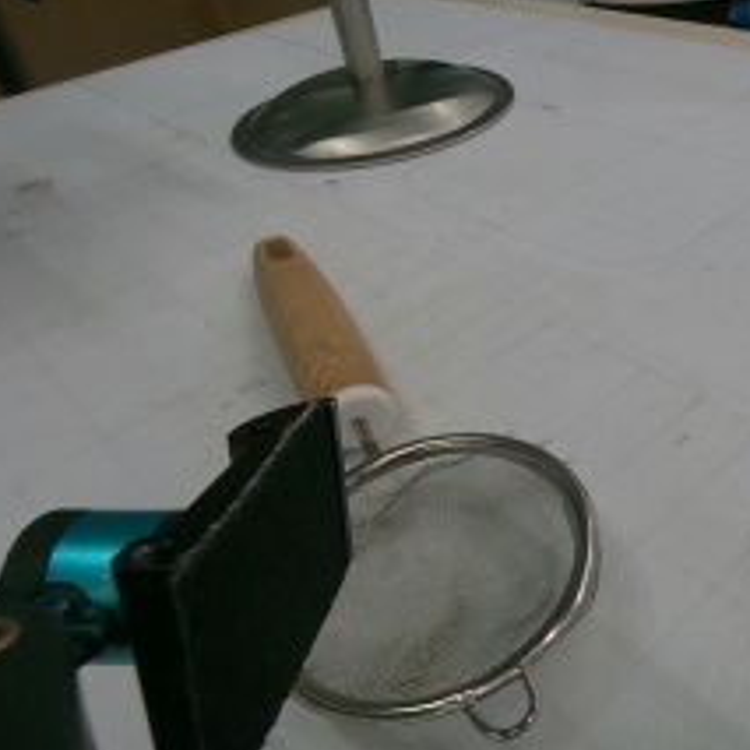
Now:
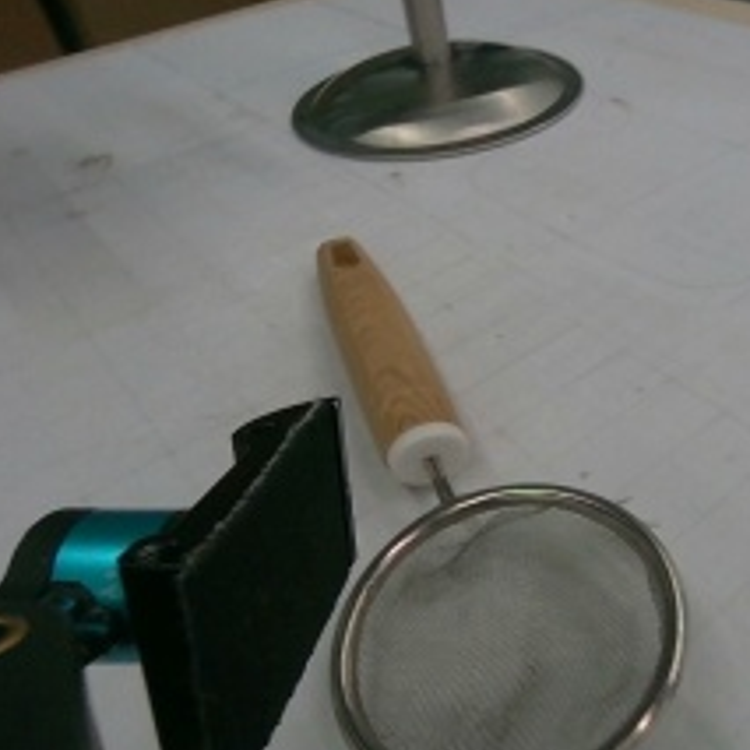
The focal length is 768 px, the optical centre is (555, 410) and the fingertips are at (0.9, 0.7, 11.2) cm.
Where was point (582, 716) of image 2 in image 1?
[503, 638]
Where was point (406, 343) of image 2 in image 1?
[337, 321]
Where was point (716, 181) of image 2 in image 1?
[640, 171]
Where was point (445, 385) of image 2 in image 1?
[377, 361]
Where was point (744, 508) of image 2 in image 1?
[663, 451]
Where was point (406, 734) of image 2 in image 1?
[335, 667]
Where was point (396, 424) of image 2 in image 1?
[322, 388]
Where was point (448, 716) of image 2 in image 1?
[376, 650]
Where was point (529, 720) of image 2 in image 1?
[453, 646]
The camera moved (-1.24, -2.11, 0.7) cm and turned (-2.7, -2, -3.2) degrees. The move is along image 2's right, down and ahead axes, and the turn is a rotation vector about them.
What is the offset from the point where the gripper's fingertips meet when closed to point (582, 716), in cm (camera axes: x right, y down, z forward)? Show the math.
Same point in image 1: (503, 638)
Lens distortion: small
With the camera's turn undone = (503, 638) rotated by (2.7, 2, 3.2) degrees = (519, 596)
Parallax in y = 596 - 716 = -120 px
Pixels from centre = 596 - 410 = 186 px
Depth = (focal length * move down - pixels from centre * move ahead) / parallax = (768 * (-2.11) - 186 * 0.7) / (-120) = (-1620.48 - 130.2) / (-120) = -1750.68 / (-120) = 14.6 cm
Right of the camera = (x - centre x) * depth / focal length = (582 - 555) * 14.6 / 768 = 0.5 cm
Down from the camera = (y - centre y) * depth / focal length = (716 - 410) * 14.6 / 768 = 5.8 cm
Offset = (right, down, depth) - fingertips = (0.5, 5.8, 14.6) - (0.9, 0.7, 11.2) = (-0.4, 5.1, 3.4) cm
Would closing now pinch that exact spot? no
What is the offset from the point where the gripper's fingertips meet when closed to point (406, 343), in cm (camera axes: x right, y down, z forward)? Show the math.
Same point in image 1: (337, 321)
Lens distortion: small
With the camera's turn undone = (337, 321) rotated by (2.7, 2, 3.2) degrees = (371, 274)
Parallax in y = 274 - 343 = -69 px
Pixels from centre = 274 - 410 = -136 px
Depth = (focal length * move down - pixels from centre * move ahead) / parallax = (768 * (-2.11) - (-136) * 0.7) / (-69) = (-1620.48 - (-95.2)) / (-69) = -1525.28 / (-69) = 22.1 cm
Right of the camera = (x - centre x) * depth / focal length = (406 - 555) * 22.1 / 768 = -4.3 cm
Down from the camera = (y - centre y) * depth / focal length = (343 - 410) * 22.1 / 768 = -1.9 cm
Offset = (right, down, depth) - fingertips = (-4.3, -1.9, 22.1) - (0.9, 0.7, 11.2) = (-5.2, -2.6, 10.9) cm
Would closing now pinch that exact spot? no
